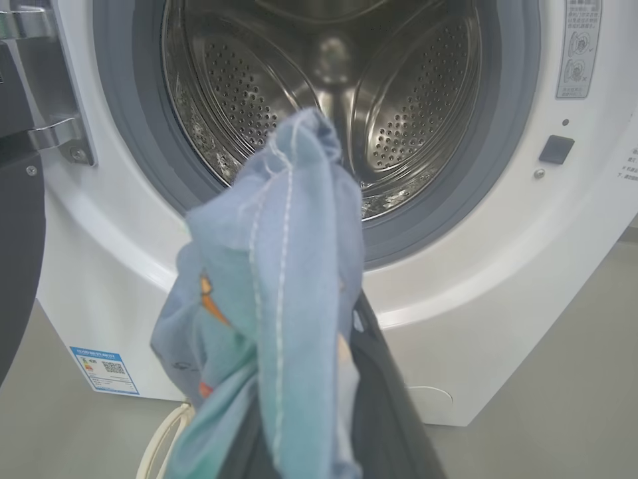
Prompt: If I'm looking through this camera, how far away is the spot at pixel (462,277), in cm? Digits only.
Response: 33.4

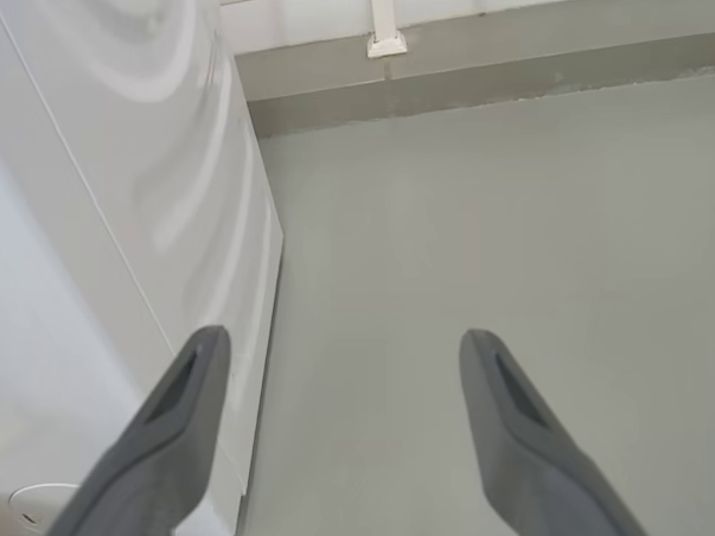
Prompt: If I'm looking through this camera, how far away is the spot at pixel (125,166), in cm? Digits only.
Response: 34.4

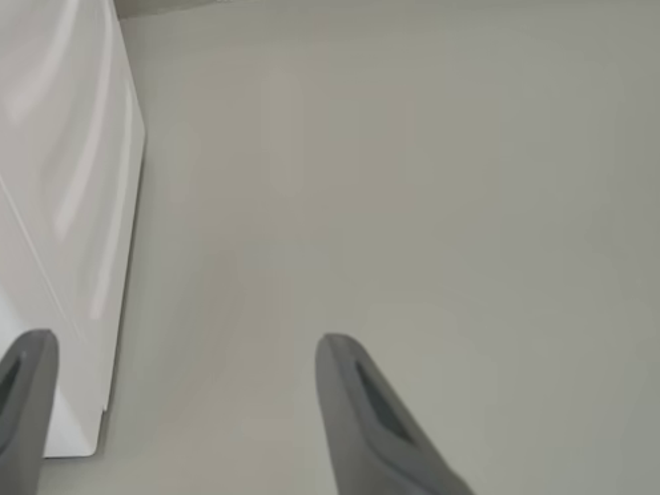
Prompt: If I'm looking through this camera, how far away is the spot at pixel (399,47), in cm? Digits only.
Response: 84.1

